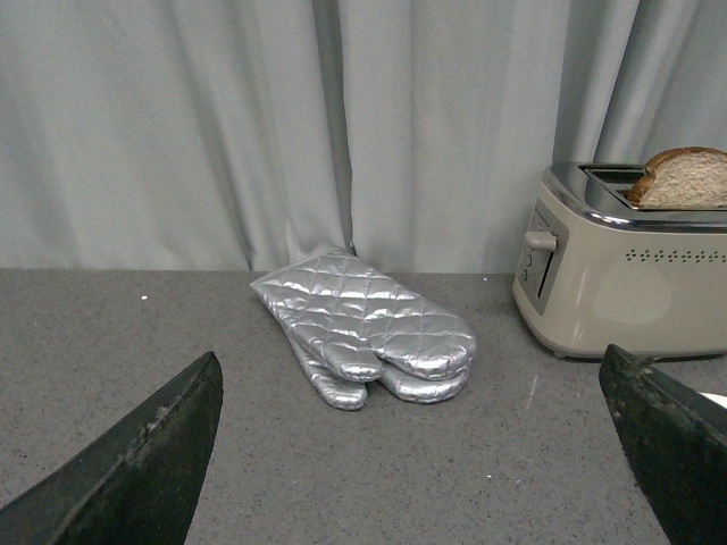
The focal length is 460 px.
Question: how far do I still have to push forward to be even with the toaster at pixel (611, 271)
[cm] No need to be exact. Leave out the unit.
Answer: 31

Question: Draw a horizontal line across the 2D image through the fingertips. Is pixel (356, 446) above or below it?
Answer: below

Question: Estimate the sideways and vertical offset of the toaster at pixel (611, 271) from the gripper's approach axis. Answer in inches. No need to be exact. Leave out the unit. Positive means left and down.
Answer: [-9, 6]

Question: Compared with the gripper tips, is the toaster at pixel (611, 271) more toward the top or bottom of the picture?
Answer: top

